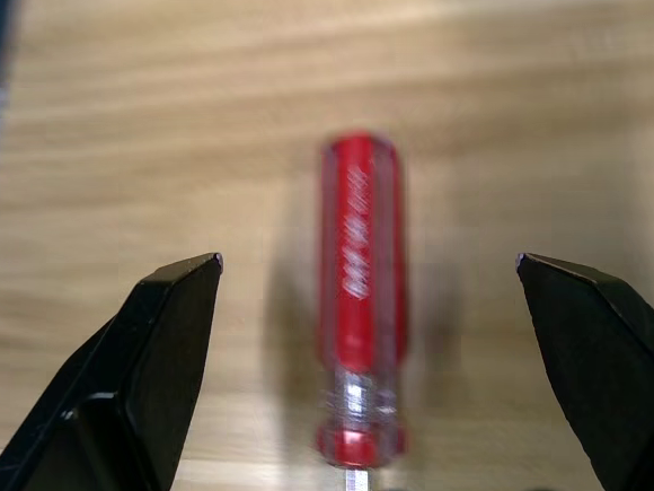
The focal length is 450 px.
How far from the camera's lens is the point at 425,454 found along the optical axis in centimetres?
12.0

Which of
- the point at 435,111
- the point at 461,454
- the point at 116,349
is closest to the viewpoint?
the point at 116,349

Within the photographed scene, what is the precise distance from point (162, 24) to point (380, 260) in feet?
0.466

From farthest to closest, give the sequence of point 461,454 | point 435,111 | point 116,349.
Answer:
point 435,111, point 461,454, point 116,349

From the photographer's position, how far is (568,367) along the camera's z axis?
0.082m

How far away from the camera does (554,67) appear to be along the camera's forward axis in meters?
0.141

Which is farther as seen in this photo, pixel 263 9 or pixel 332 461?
pixel 263 9

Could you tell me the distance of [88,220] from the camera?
167 mm

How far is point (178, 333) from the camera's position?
0.258 feet

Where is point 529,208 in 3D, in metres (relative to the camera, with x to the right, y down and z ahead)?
(0.060, -0.011, 0.130)

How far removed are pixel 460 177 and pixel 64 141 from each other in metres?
0.155

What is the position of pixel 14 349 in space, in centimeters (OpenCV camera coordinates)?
(-11.1, 3.7, 15.9)

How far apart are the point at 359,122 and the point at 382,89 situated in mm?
15

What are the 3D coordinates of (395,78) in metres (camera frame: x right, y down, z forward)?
(0.024, -0.058, 0.153)

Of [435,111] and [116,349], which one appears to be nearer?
[116,349]

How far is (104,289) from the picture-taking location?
0.514 feet

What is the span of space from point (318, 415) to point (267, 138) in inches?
3.70

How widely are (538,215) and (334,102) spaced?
0.253 feet

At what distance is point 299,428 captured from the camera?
13.0cm

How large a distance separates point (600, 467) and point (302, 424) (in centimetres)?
7.9

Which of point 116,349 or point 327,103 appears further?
point 327,103

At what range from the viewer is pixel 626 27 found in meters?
0.139

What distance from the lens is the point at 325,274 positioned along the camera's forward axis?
128 millimetres
